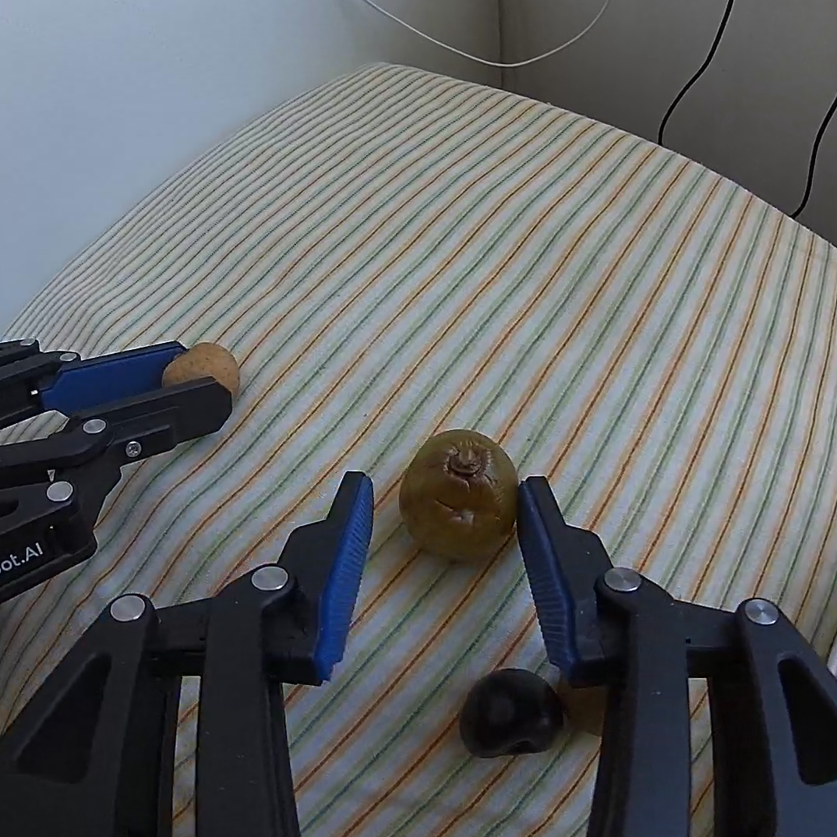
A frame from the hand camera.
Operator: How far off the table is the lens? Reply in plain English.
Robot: The camera is 5 inches above the table.
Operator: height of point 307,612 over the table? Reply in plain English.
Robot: Point 307,612 is 2 inches above the table.
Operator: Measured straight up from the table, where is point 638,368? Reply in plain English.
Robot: Relative to the table, the height of point 638,368 is 0 inches.
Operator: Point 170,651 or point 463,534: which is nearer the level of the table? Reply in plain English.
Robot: The one that's lower is point 463,534.
